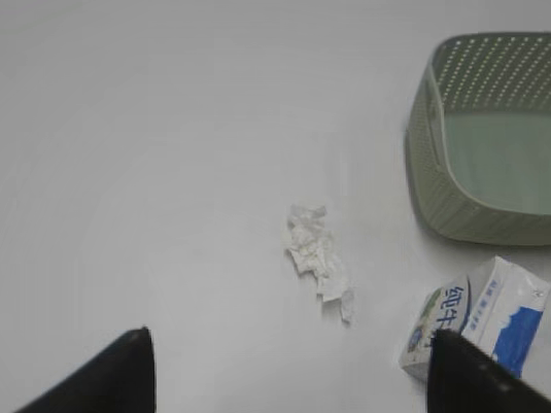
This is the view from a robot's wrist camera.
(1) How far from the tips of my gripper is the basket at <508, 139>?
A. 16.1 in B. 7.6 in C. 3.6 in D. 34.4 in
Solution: A.
